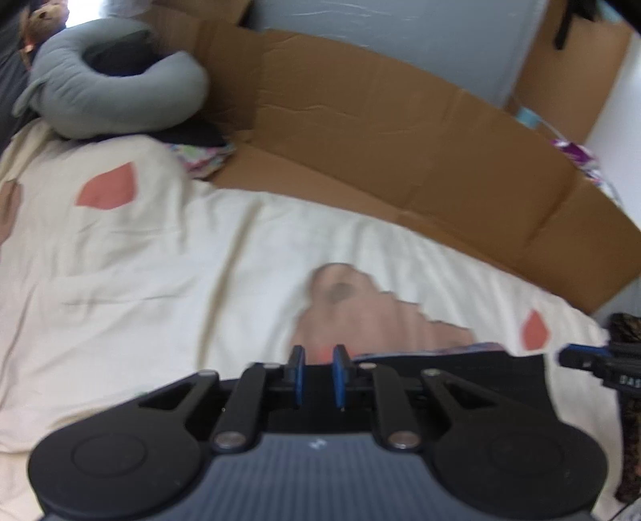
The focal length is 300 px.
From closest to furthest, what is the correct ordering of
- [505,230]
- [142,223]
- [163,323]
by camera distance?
1. [163,323]
2. [142,223]
3. [505,230]

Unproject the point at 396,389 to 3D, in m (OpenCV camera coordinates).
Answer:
(0.022, 0.031, 0.076)

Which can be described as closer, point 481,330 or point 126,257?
point 126,257

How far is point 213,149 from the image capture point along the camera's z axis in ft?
1.24

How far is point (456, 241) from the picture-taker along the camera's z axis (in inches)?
16.95

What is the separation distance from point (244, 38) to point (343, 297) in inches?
16.43

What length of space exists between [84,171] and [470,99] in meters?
0.48

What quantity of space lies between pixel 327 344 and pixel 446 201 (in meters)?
0.31

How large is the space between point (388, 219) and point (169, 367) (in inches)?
13.84

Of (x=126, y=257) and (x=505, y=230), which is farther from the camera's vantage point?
(x=505, y=230)

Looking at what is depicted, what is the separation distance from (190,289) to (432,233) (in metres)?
0.35

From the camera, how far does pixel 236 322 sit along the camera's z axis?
0.23 m

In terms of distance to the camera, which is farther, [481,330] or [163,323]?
[481,330]

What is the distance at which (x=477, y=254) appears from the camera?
426mm

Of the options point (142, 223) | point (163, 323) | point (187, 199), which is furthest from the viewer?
point (187, 199)

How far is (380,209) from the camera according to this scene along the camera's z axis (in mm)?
434

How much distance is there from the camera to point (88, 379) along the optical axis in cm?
16.3

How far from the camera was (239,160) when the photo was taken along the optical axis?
1.423ft

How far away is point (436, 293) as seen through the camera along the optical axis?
1.034 feet

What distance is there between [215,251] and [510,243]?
43.1 cm

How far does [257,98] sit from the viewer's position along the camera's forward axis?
1.342 ft

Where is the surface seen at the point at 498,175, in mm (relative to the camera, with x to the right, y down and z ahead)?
(259, -150, 345)

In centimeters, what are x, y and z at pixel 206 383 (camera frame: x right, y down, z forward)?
(-3.3, 3.0, 7.7)
